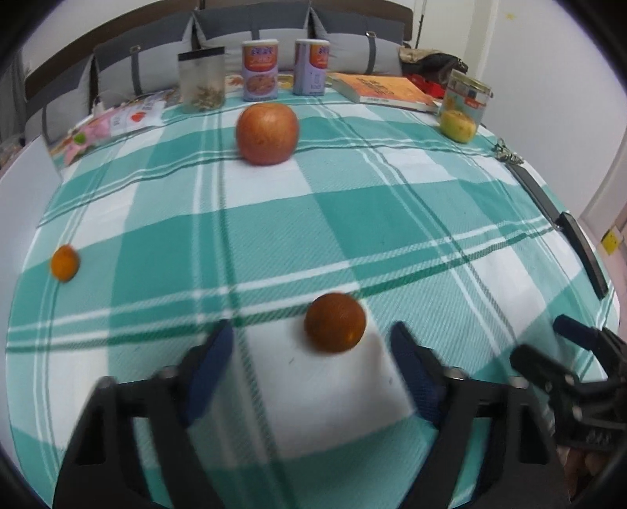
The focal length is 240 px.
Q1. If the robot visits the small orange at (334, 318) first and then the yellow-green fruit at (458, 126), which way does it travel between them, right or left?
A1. right

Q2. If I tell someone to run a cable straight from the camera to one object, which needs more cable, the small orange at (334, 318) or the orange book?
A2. the orange book

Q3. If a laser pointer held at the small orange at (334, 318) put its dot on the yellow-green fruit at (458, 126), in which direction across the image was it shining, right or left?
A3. right

